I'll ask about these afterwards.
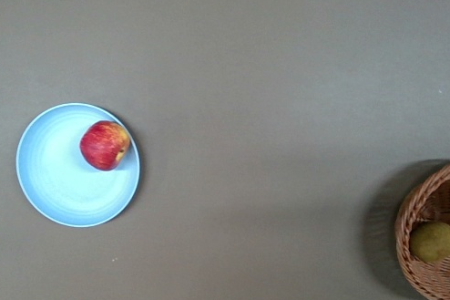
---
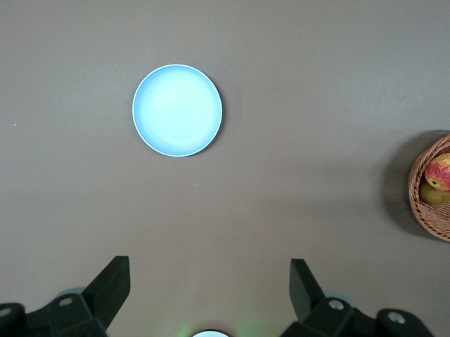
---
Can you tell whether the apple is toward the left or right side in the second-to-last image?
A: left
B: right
A: left
